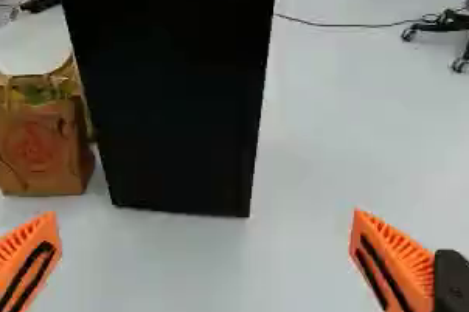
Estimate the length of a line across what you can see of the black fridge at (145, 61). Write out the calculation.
Real size ≈ 43.7 cm
Edge pixels: (75, 54), (265, 75)
Apparent size = √((265 − 75)² + (75 − 54)²) = 191 px
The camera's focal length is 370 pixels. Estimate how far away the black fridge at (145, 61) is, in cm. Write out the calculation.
Distance from the camera = focal length × real size ÷ apparent size = 370 × 43.7 ÷ 191 = 84.7 cm
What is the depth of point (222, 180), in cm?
105.9
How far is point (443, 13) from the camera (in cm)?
218.4
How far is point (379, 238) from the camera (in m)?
0.152
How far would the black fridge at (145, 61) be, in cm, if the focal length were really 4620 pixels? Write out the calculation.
Distance from the camera = focal length × real size ÷ apparent size = 4620 × 43.7 ÷ 191 = 1057.0 cm
